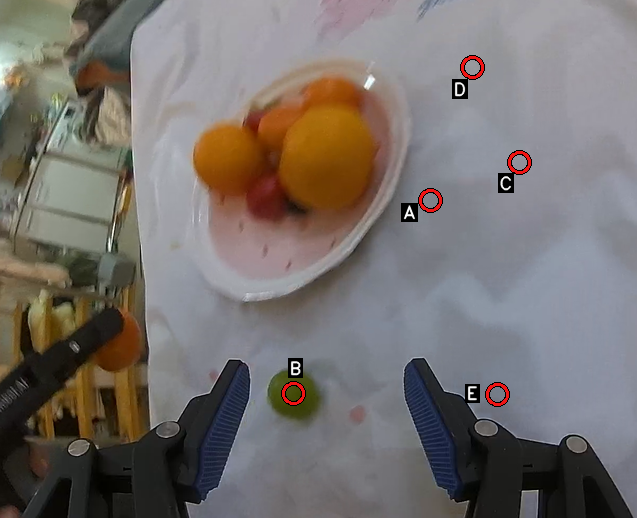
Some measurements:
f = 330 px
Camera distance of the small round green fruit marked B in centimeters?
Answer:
17.5
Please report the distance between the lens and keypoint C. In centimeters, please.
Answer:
13.5
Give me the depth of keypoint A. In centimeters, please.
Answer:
16.7
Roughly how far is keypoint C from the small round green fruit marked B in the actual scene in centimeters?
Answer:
17.5
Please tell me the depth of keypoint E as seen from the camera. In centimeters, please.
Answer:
11.5
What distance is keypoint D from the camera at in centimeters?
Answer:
15.9
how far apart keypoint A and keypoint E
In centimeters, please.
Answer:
10.4
